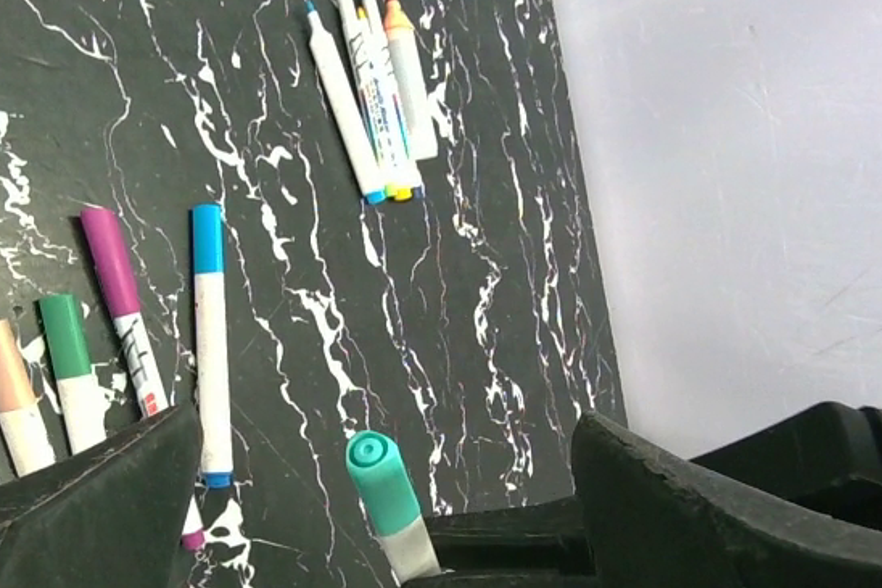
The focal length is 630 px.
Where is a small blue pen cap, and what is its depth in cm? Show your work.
Location: (377, 469)
Endpoints: (359, 491), (404, 470)
Size in the image = sqrt((404 - 359)^2 + (491 - 470)^2) = 50 px
Actual size: about 1.2 cm
Distance = focal length * actual size / size in the image = 630 * 1.2 / 50 = 15.1 cm
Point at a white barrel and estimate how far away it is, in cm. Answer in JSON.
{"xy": [23, 429], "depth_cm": 21.2}
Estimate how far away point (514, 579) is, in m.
0.169
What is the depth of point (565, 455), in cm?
55.7
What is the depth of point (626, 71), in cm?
61.0
